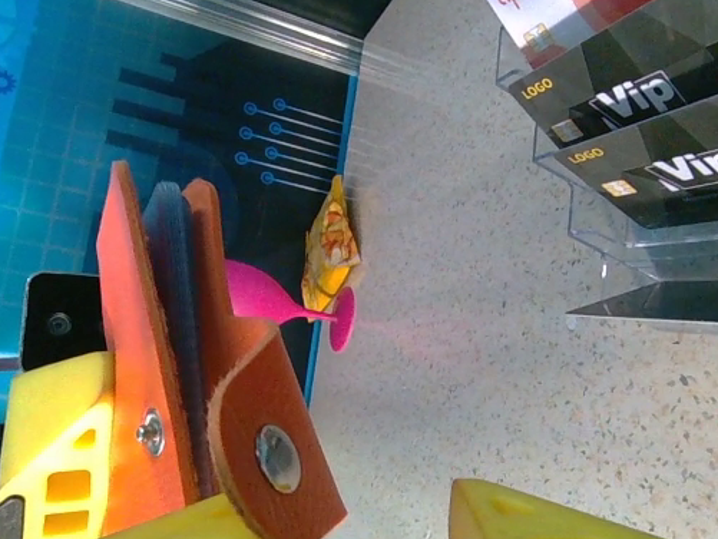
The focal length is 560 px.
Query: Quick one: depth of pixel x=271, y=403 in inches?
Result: As far as I can tell, pixel x=271, y=403 is 3.3 inches from the camera.
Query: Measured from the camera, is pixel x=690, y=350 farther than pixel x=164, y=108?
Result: No.
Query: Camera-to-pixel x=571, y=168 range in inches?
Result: Seen from the camera, pixel x=571, y=168 lies at a depth of 8.3 inches.
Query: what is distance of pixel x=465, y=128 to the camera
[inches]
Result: As far as I can tell, pixel x=465, y=128 is 17.7 inches from the camera.
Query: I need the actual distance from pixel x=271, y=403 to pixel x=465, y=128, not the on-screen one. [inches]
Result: A straight line from pixel x=271, y=403 to pixel x=465, y=128 would be 15.8 inches long.
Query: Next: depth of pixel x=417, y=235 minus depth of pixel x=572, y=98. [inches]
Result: The depth gap between pixel x=572, y=98 and the farther pixel x=417, y=235 is 11.7 inches.
